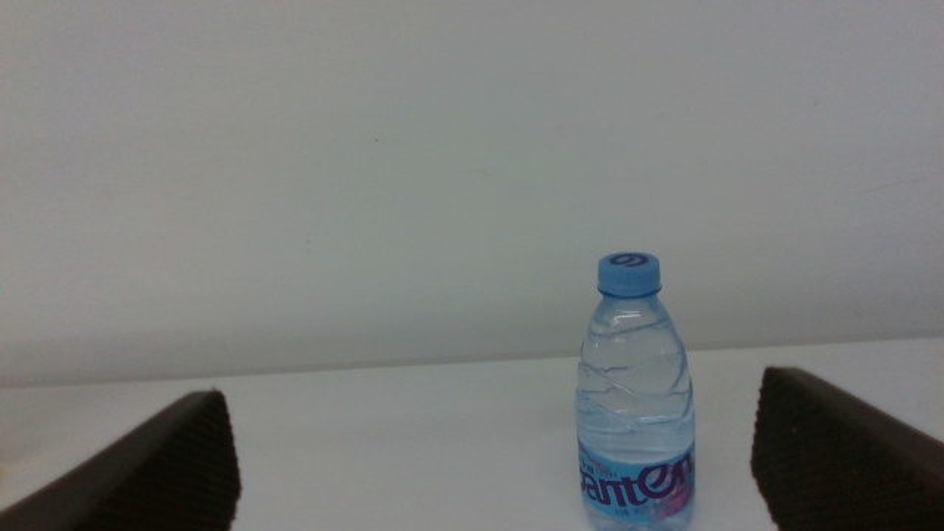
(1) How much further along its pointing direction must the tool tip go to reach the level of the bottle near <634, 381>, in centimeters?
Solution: 20 cm
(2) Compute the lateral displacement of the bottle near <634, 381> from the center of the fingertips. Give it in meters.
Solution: right by 0.08 m
